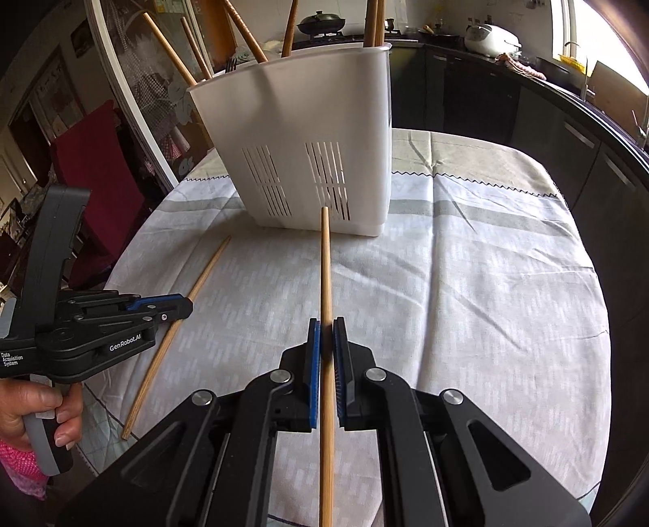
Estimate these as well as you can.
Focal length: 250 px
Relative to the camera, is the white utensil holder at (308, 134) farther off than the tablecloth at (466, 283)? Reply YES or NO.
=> NO
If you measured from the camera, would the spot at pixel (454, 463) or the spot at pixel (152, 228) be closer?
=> spot at pixel (454, 463)
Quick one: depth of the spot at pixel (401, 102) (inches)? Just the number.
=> 53.6
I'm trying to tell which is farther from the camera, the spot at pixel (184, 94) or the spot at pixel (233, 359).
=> spot at pixel (184, 94)
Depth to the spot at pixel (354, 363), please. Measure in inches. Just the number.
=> 3.7
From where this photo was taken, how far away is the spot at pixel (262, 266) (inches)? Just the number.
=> 8.7
